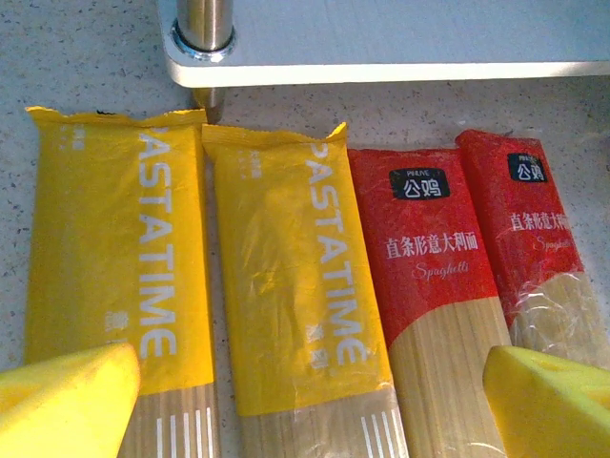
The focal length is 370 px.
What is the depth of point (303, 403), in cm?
18.0
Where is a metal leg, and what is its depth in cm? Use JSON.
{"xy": [204, 19], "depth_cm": 16.1}
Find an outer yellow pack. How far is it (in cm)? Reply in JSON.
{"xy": [117, 269], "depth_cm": 17.4}
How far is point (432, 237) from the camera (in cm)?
22.2
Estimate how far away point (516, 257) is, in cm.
23.2
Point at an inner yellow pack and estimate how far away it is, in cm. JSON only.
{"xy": [308, 347], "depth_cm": 18.8}
